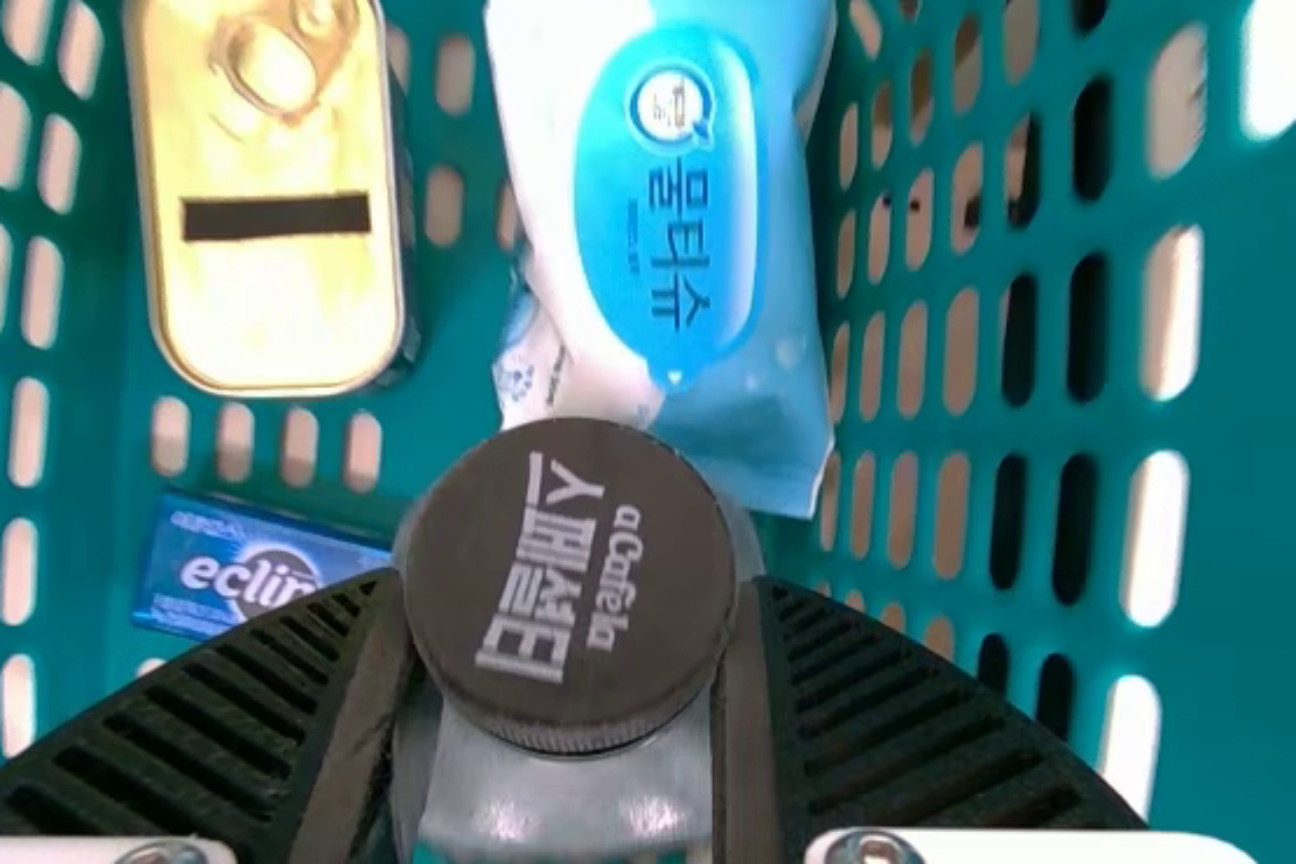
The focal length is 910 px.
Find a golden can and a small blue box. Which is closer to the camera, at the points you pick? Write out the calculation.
Golden can: at (265, 206), depth ≈ 20.7 cm
Small blue box: at (239, 568), depth ≈ 23.8 cm
Depths: 20.7 < 23.8
Closer to the camera: golden can
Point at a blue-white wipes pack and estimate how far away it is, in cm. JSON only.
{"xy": [673, 230], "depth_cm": 21.1}
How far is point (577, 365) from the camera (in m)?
0.215
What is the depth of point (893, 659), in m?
0.107
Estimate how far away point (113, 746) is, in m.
0.086
